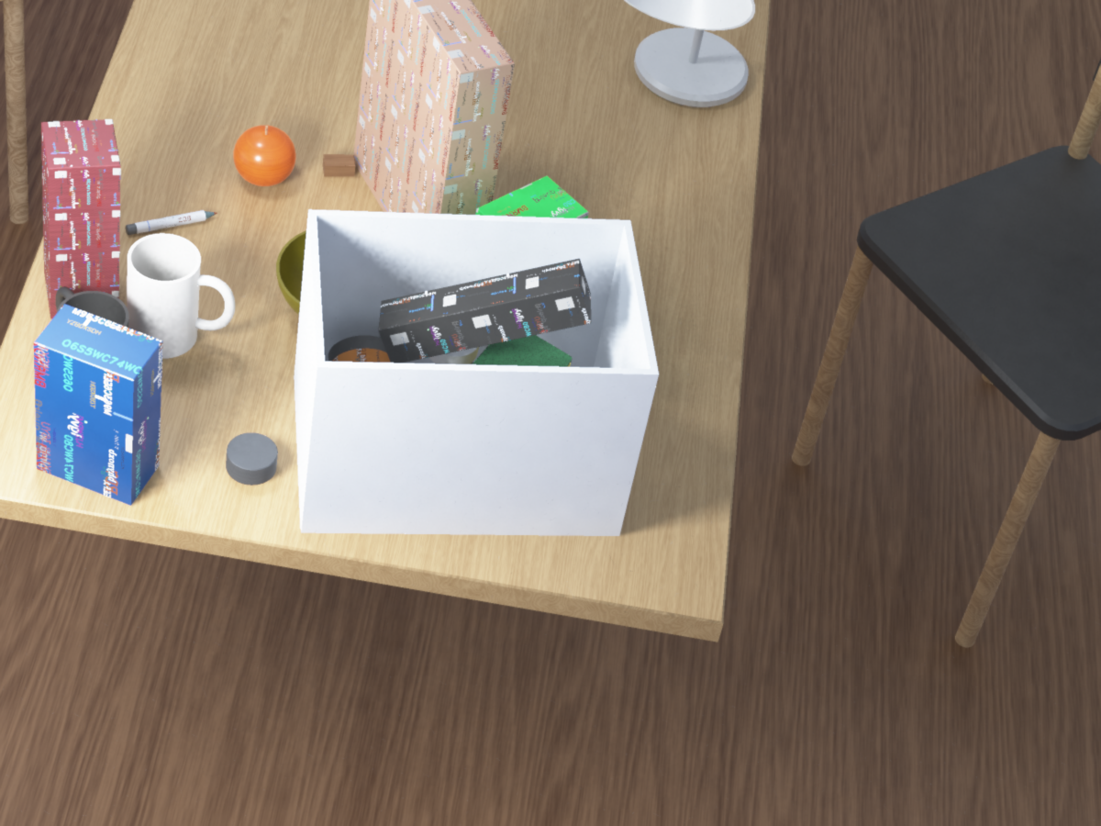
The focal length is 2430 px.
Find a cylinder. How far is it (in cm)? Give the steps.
Position in the image: (251, 459)
Opposite edges: (251, 432), (251, 485)
Size in the image = 485 - 432 = 53 px
Physical size ≈ 5.2 cm
Distance = focal length · physical size / size in the image = 2430 · 5.2 / 53 = 238.4 cm
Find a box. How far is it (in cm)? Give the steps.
Position in the image: (81, 207)
Opposite edges: (43, 219), (120, 218)
Size in the image = √((120 - 43)² + (219 - 218)²) = 77 px
Physical size ≈ 7.1 cm
Distance = focal length · physical size / size in the image = 2430 · 7.1 / 77 = 224.1 cm
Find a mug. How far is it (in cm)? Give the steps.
Position in the image: (170, 292)
Opposite edges: (130, 249), (196, 328)
Size in the image = √((196 - 130)² + (328 - 249)²) = 103 px
Physical size ≈ 10.1 cm
Distance = focal length · physical size / size in the image = 2430 · 10.1 / 103 = 238.3 cm
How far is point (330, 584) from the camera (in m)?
3.311
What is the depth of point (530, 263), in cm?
228.7
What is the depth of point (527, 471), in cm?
221.0
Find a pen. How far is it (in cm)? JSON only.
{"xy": [168, 222], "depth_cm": 248.8}
